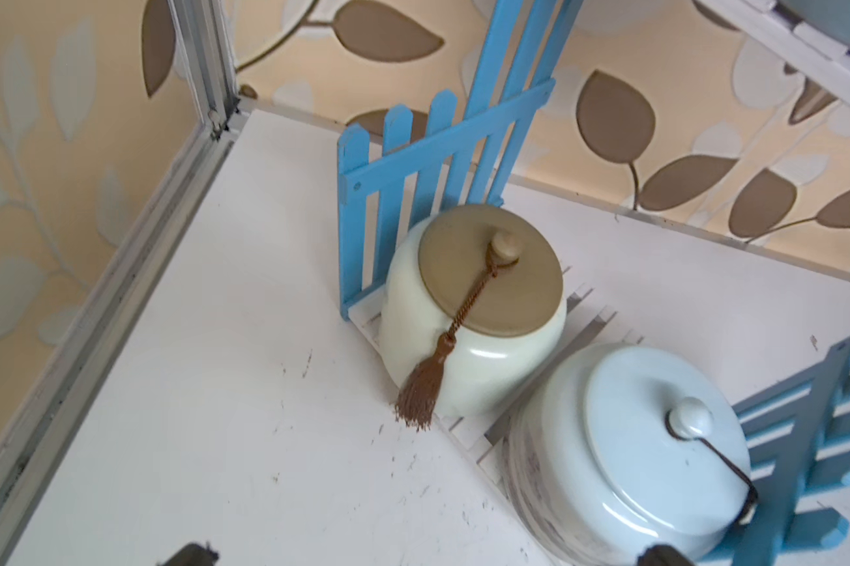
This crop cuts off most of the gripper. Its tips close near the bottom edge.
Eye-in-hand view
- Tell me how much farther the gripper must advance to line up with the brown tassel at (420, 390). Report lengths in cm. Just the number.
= 17.9
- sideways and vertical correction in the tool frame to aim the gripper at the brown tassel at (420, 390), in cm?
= 0.6 to the left, 8.5 down
